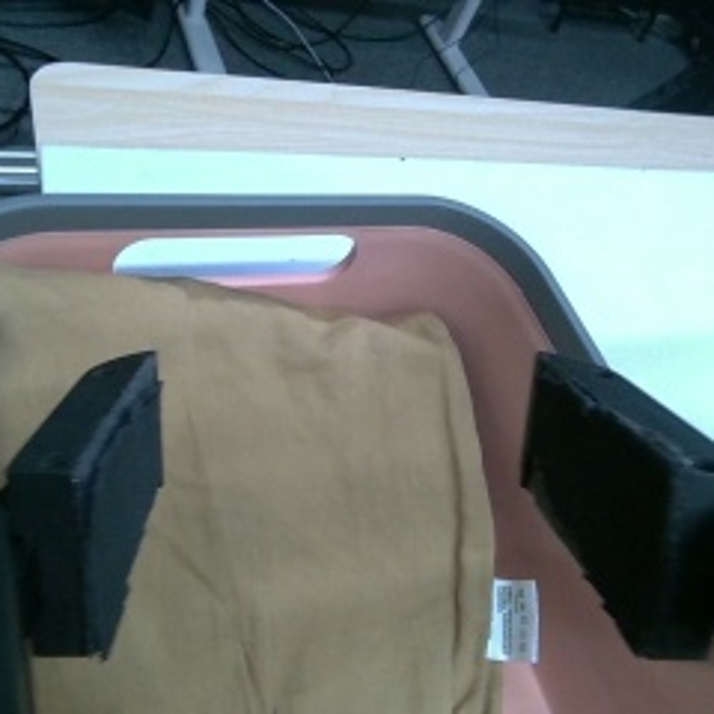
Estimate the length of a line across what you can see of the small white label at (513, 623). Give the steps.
Actual size ~ 2.4 cm
Endpoints: (513, 581), (513, 658)
Size in pixels = 658 - 581 = 77 px
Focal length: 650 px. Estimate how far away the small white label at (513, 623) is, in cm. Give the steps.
Depth = focal length * actual size / size in pixels = 650 * 2.4 / 77 = 20.3 cm
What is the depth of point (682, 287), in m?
0.394
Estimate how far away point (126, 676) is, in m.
0.159
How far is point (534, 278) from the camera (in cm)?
22.2
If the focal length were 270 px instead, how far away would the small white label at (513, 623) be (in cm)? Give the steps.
Depth = focal length * actual size / size in pixels = 270 * 2.4 / 77 = 8.4 cm
